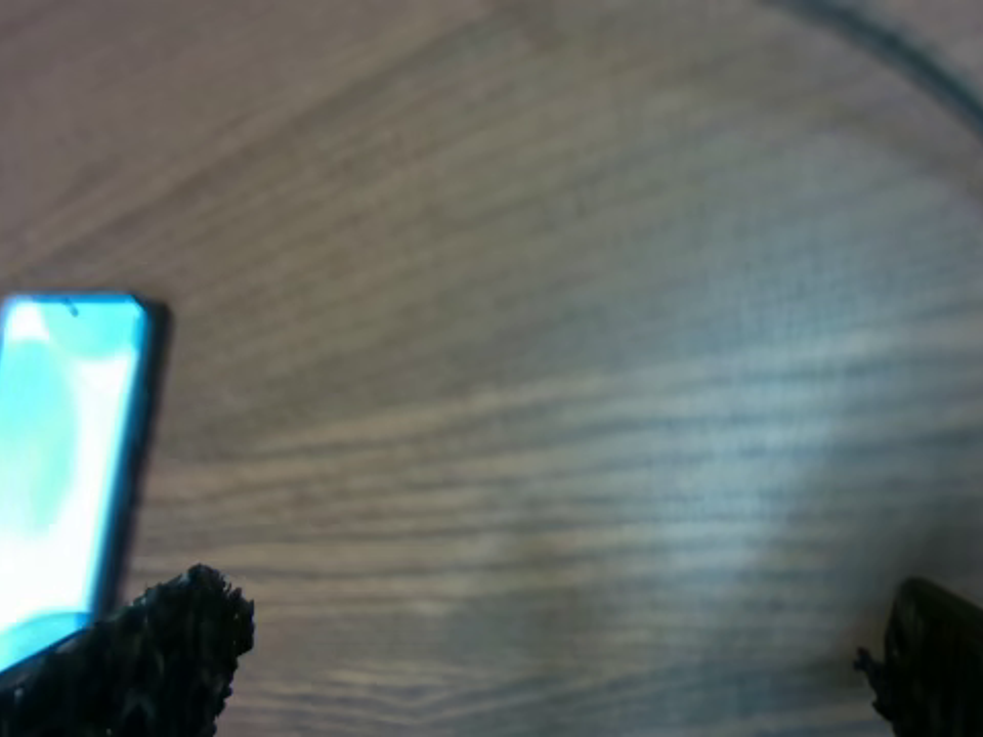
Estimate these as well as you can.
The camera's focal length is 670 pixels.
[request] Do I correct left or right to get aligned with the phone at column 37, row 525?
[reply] Left, judging by the image.
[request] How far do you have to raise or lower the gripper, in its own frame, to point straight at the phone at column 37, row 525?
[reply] It's 6.7 cm down in the gripper's frame.
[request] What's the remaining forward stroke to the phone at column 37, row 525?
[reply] 10.3 cm along the approach axis.
